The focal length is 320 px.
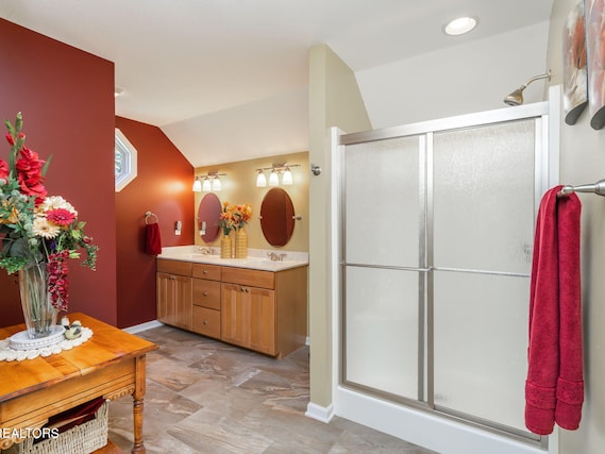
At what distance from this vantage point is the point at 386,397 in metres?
2.05

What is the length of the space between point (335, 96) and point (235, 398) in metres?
2.33

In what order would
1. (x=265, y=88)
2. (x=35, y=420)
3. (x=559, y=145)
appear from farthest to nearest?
(x=265, y=88), (x=559, y=145), (x=35, y=420)

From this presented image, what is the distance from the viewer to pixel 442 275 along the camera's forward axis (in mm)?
1885

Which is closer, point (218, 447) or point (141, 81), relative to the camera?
point (218, 447)

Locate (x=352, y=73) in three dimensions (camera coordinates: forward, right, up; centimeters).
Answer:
(244, 38, 117)

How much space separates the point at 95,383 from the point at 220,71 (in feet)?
7.34

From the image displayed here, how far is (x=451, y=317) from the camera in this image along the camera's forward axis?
1.87m

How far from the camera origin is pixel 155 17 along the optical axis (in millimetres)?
1846

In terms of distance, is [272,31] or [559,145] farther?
[272,31]

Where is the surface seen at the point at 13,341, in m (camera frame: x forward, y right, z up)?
(1.44, -1.30, -0.52)

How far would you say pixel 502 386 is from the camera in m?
1.73

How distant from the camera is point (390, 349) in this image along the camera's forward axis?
6.85 feet

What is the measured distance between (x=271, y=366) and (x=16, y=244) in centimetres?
220

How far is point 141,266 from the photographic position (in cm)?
377

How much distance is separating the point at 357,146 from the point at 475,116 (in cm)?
71

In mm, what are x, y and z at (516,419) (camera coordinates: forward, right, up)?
(1687, 1133, -1019)

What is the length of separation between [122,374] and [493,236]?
2.02 m

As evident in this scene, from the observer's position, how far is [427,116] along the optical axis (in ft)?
7.95

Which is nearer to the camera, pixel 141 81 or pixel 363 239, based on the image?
pixel 363 239

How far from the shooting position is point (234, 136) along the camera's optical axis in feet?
12.1

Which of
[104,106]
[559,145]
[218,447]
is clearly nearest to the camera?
[559,145]

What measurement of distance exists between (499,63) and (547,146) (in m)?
0.81
